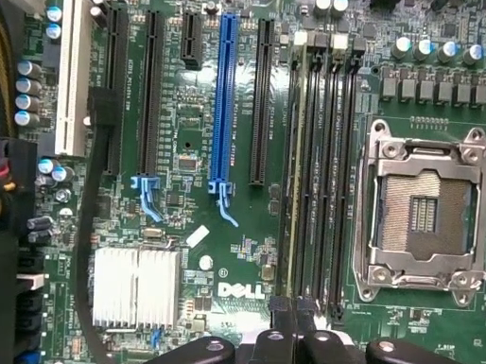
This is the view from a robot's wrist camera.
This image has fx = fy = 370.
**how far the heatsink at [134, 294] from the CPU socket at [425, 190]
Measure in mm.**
Estimated: 171 millimeters.

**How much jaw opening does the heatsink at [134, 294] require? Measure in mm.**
Approximately 45 millimeters.

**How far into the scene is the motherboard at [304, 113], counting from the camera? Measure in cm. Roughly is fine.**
Looks like 21 centimeters.

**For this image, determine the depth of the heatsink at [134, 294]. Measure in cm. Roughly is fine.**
Estimated at 20 centimeters.

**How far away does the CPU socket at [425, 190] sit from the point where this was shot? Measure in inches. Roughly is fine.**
It's about 8 inches away.

